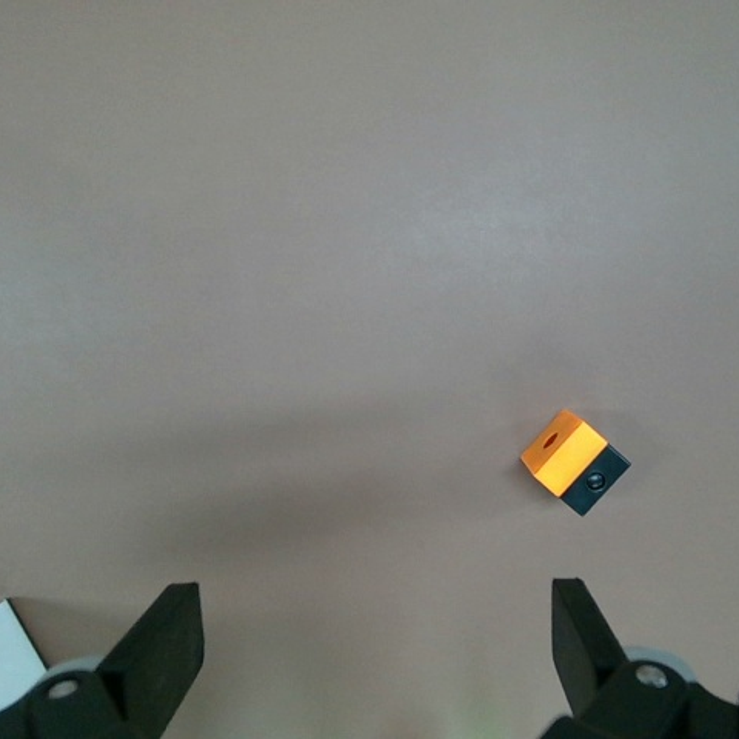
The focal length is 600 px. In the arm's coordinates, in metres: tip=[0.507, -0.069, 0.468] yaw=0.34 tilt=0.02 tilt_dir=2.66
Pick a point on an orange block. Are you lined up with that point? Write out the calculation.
Orange block: at (562, 448)
Spot straight below the gripper: (407, 382)
Offset right in the picture ≈ 0.150 m
Offset up in the picture ≈ -0.056 m
Picture right, in the arm's axes = (cos(yaw), sin(yaw)) = (cos(0.34), sin(0.34)) = (0.943, 0.333)
Picture up, in the arm's axes = (-sin(yaw), cos(yaw)) = (-0.333, 0.943)
Move = offset right * picture right + offset up * picture up = 0.150 * (0.943, 0.333) + (-0.056) * (-0.333, 0.943) = (0.160, -0.003) m
New position = tip + move = (0.507, -0.069) + (0.160, -0.003) = (0.667, -0.072) m
Length of the move = sqrt(0.160^2 + (-0.003)^2) = 0.160 m
Lined up (within 0.02 m)? 0.160 >= 0.02, so no
